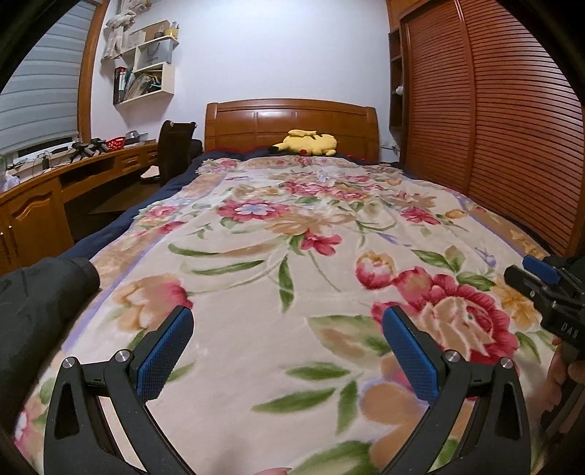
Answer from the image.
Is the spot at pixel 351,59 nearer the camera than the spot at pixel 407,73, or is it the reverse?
The spot at pixel 407,73.
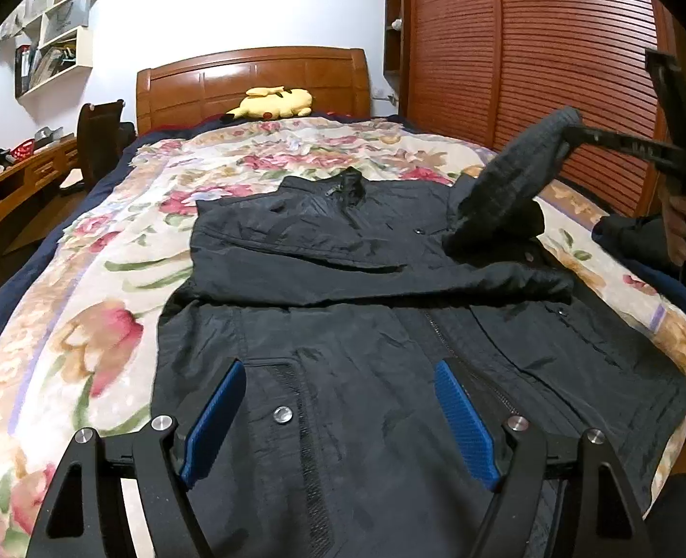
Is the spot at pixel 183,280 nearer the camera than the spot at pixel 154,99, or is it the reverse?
The spot at pixel 183,280.
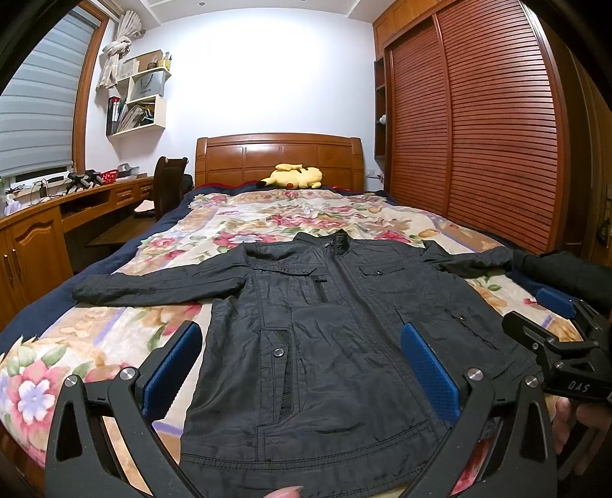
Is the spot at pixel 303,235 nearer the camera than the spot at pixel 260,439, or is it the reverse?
The spot at pixel 260,439.
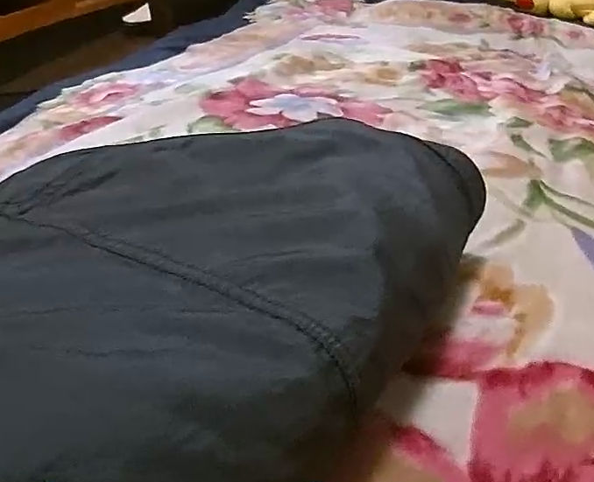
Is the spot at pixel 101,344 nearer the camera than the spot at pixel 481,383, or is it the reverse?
The spot at pixel 101,344.
